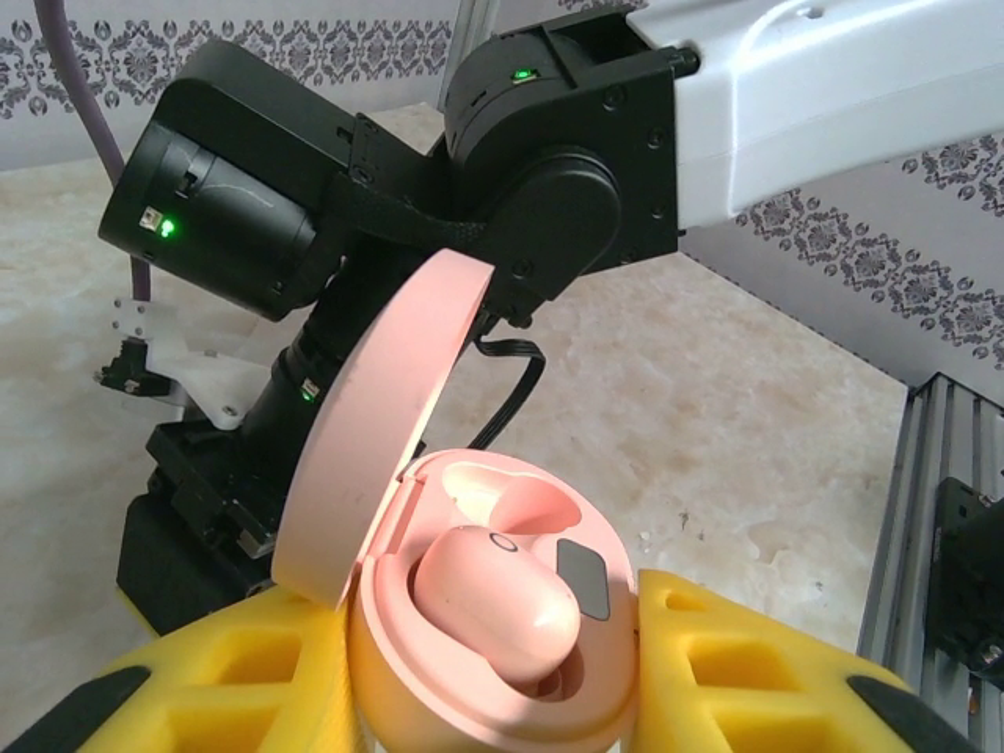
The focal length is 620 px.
Prompt: Considering the location of the salmon-pink charging case at (x=367, y=509), what displacement along the camera's left/right, up/down and forward/back would the lid at (x=378, y=407) need to reach it? (in inches)
Response: Left by 0.0 inches / down by 0.4 inches / back by 0.1 inches

Prompt: Is the lid under 1 inch across?
Response: Yes

